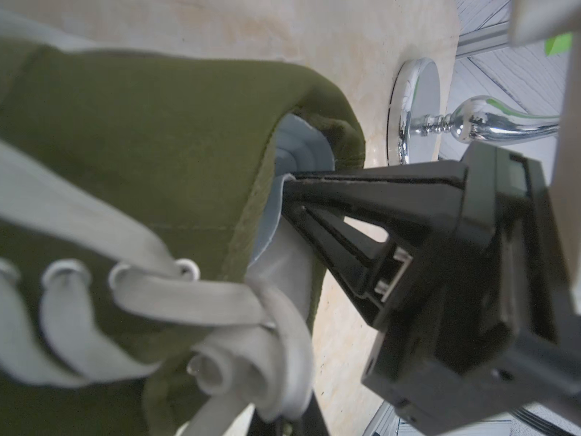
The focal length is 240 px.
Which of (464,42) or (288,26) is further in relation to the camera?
(464,42)

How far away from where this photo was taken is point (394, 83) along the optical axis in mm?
295

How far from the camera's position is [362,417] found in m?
0.414

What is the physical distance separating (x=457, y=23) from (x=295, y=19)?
0.503m

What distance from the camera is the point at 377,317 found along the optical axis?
9.6 centimetres

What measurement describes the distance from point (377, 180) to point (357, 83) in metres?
0.177

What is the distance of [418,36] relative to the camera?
1.089ft

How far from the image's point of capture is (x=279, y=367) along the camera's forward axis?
0.067 meters

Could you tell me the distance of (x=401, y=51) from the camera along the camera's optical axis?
297mm

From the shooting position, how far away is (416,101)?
303 millimetres

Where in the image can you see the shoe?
(110, 152)

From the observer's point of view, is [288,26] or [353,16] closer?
[288,26]

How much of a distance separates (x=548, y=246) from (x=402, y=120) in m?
0.259

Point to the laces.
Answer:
(167, 290)

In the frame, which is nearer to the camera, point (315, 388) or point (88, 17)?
point (88, 17)

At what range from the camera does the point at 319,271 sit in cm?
12.5

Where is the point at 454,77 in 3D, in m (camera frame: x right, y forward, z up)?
(0.367, 0.585, 0.295)

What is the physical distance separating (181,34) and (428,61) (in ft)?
1.042

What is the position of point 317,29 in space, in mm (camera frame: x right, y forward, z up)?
(18, 175, 120)
